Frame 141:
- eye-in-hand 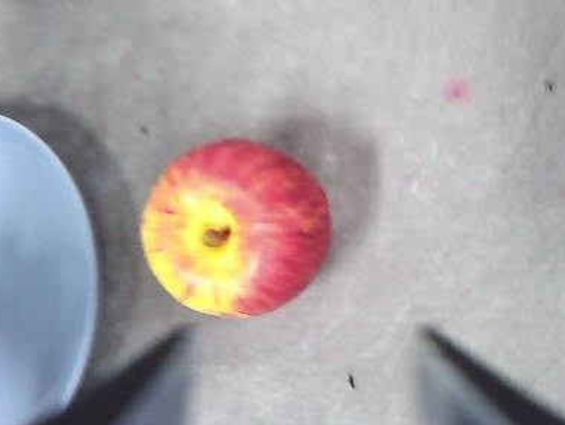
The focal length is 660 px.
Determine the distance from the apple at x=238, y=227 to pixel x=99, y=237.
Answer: Estimated: 12.9 centimeters.
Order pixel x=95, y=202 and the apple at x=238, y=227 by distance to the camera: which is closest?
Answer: the apple at x=238, y=227
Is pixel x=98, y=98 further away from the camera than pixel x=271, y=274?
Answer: yes
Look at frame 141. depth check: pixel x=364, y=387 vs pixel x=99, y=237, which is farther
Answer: Pixel x=99, y=237 lies farther out.
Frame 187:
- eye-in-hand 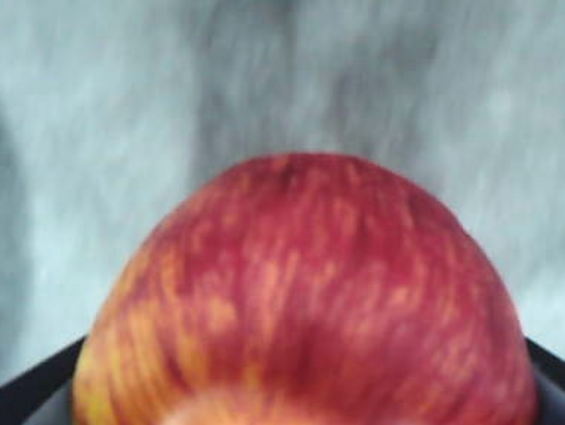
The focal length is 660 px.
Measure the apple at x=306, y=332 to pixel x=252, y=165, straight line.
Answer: I'd say 3.2 centimeters.
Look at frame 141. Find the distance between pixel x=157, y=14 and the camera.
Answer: It's 35.6 centimeters away.
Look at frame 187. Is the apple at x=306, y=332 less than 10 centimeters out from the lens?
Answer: yes
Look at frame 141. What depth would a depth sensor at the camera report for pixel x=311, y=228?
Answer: It's about 25.6 centimeters away.
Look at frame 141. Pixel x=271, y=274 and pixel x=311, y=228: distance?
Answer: Close to 2.4 centimeters.
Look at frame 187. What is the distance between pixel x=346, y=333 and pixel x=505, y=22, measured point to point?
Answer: Close to 7.8 centimeters.
